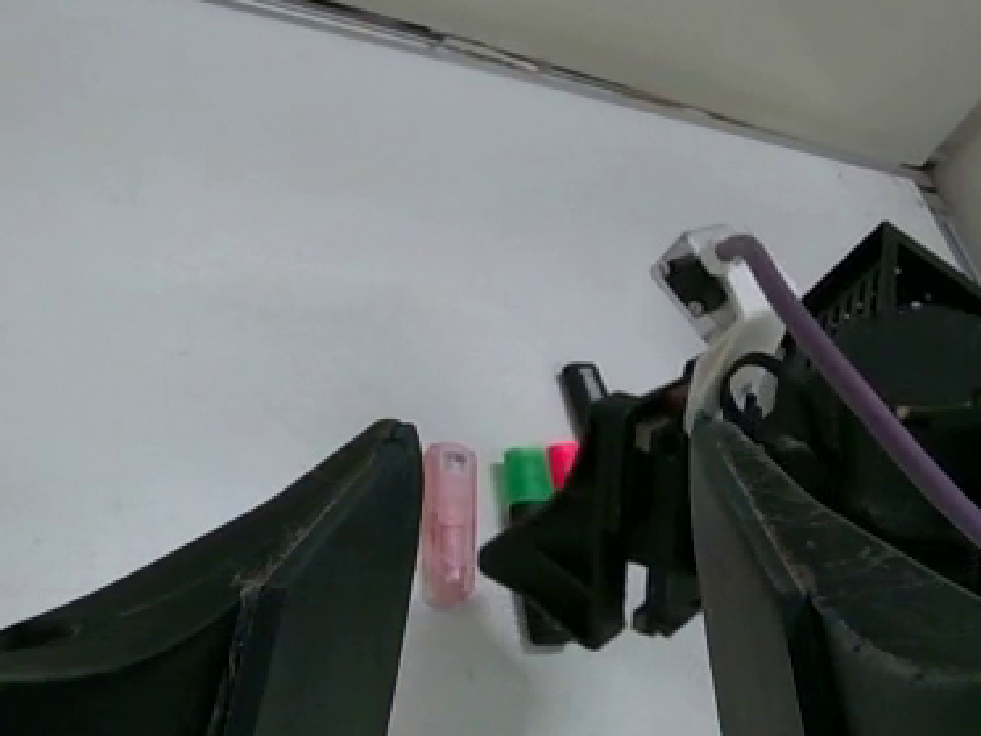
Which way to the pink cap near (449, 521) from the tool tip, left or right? left
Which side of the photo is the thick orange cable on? The right, but it's purple, not orange.
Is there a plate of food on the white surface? No, there's no food.
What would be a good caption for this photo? A black gripper reaches toward a few small pen-like items on a white surface, with another robotic gripper close by.
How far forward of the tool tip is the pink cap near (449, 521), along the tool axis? 16.9 cm
